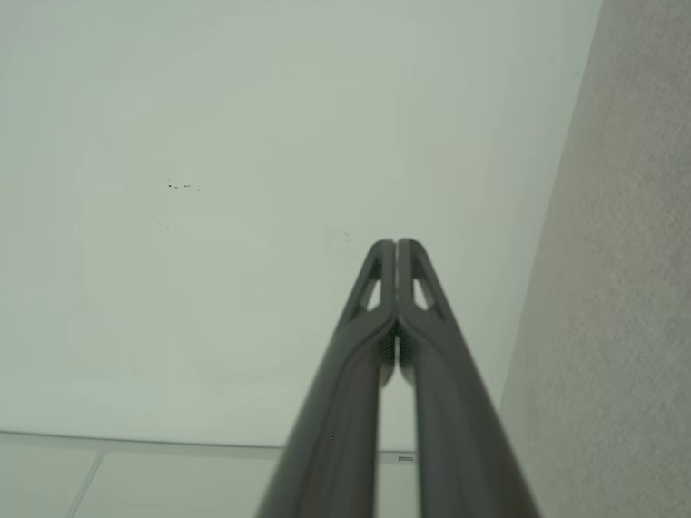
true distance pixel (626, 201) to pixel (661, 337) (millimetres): 82
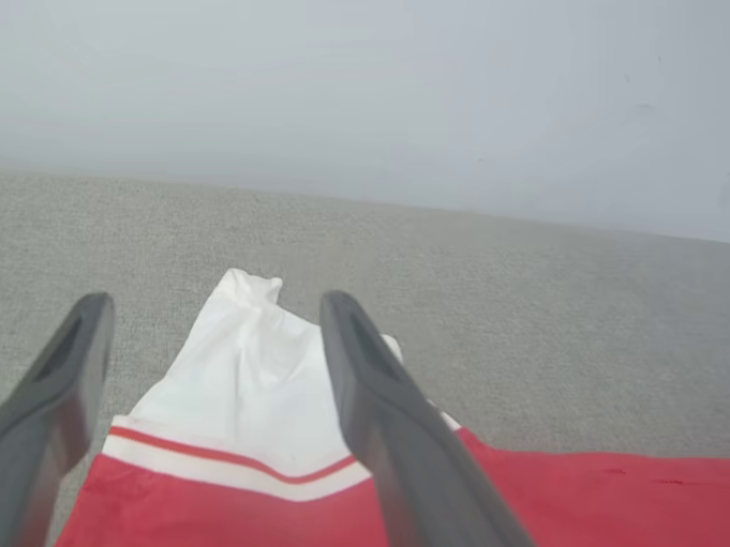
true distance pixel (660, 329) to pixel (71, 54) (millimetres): 523
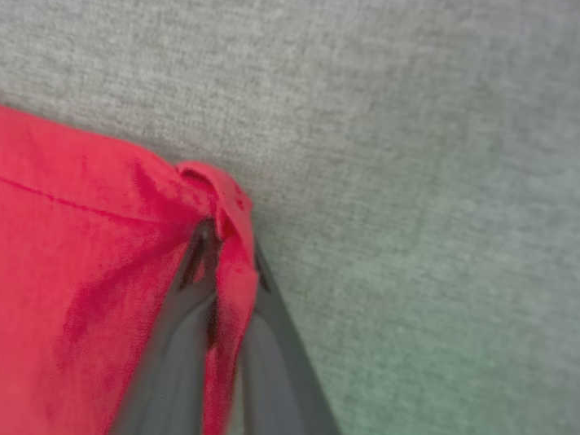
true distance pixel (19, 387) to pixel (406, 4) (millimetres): 132
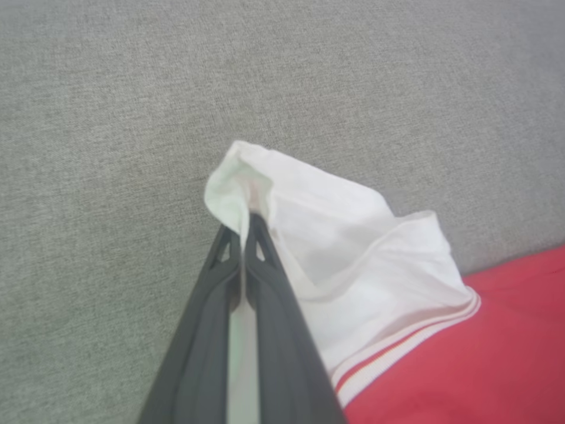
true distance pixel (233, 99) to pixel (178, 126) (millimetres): 38
